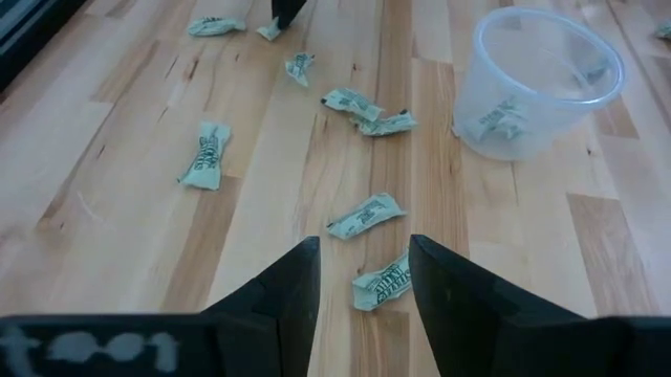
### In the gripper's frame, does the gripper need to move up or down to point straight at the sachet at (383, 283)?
To aim directly at the sachet at (383, 283), the end effector must shift, in its own frame, down.

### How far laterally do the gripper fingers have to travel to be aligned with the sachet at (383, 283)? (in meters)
The sideways correction needed to align the end effector with the sachet at (383, 283) is 0.019 m right.

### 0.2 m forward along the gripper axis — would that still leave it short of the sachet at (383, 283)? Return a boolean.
False

